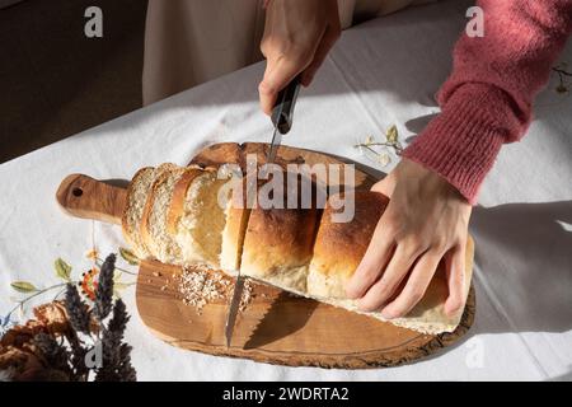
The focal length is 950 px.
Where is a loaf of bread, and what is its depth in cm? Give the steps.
Pixel: (266, 238)
Edge pixels: (129, 197), (467, 291)
Size in pixels = √((467 - 129)² + (291 - 197)²) = 351 px
Actual size ≈ 31.5 cm
Distance = focal length · actual size / size in pixels = 950 · 31.5 / 351 = 85.3 cm
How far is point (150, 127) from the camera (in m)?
0.981
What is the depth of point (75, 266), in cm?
91.4
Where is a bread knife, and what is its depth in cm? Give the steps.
Pixel: (279, 131)
Edge pixels: (228, 345), (294, 78)
Size in pixels = √((294 - 228)² + (345 - 78)²) = 275 px
Actual size ≈ 25.3 cm
Distance = focal length · actual size / size in pixels = 950 · 25.3 / 275 = 87.4 cm
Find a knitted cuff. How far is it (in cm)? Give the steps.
Pixel: (465, 136)
Edge pixels: (439, 173), (501, 90)
Size in pixels = √((501 - 439)² + (173 - 90)²) = 104 px
Actual size ≈ 9.1 cm
Distance = focal length · actual size / size in pixels = 950 · 9.1 / 104 = 83.1 cm
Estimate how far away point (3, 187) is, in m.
0.939
